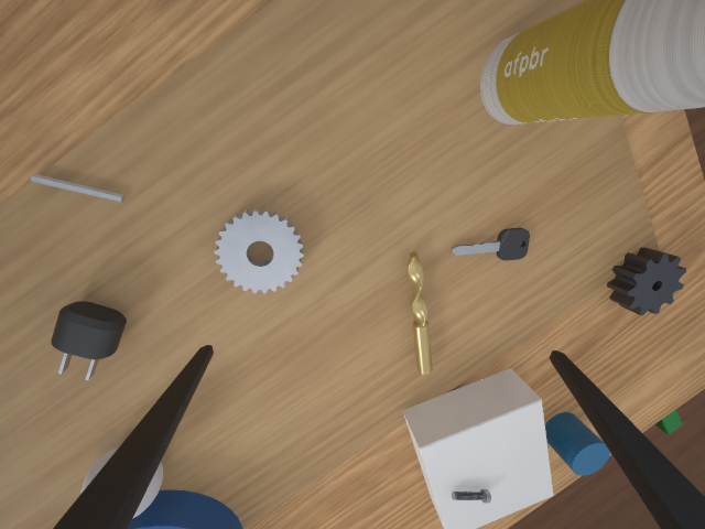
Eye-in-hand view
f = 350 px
How deep is the key relative to the fingertips, in the gripper's pointing direction, in centimetres?
Answer: around 11.1 cm
To get my fingers lined up with the bolt, which way and how far do I move sideways, in centimetres?
Answer: right 7.1 cm
How far to the side of the end effector does the key lie, in centimetres?
Answer: right 8.3 cm
What is the two-direction offset between the gripper axis and the driver bit at (x=77, y=187), in centimetres?
Answer: left 14.0 cm, then up 3.0 cm
hand lined up w/ the drill bit at (x=420, y=316) to within 4 cm?
Answer: no
How far away from the fingertips is the box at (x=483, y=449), in centimetres?
Answer: around 16.6 cm
How far ahead of the fingertips, along the approach axis, is the driver bit at (x=77, y=187), in centimetres?
Answer: around 7.6 cm
